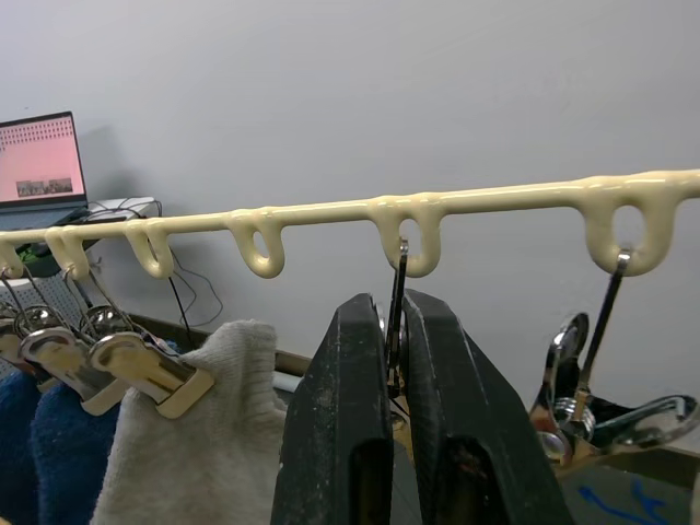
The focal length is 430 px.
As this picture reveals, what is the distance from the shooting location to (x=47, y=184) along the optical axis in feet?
3.543

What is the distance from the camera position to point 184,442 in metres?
0.134

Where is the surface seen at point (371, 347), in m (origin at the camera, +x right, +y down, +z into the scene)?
(0.004, 0.015, 0.075)

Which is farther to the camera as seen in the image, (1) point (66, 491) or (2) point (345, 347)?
(1) point (66, 491)

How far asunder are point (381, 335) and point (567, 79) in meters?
0.690

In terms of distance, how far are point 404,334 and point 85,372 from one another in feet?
0.346

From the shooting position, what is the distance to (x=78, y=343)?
131 mm

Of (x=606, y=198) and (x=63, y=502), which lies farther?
(x=63, y=502)

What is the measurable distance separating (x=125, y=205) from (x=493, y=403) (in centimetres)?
112.6

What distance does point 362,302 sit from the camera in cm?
9.0

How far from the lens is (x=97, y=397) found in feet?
0.443

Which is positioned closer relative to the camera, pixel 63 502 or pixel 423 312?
pixel 423 312

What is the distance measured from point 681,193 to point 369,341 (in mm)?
73

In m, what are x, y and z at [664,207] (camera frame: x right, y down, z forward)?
(0.067, -0.011, 0.090)

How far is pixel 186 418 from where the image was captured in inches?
5.29

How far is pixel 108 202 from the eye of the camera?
107.8 cm

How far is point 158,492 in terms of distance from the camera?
13.2 cm

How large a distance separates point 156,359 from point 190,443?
3.0 cm

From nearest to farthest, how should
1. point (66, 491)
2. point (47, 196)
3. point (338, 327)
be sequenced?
point (338, 327)
point (66, 491)
point (47, 196)

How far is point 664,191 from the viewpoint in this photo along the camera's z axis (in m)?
0.089

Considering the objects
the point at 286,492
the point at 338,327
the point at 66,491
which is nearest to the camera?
the point at 286,492

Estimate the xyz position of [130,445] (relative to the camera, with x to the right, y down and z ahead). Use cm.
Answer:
(-6.6, 5.6, 12.8)

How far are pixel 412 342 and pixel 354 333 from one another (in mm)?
12
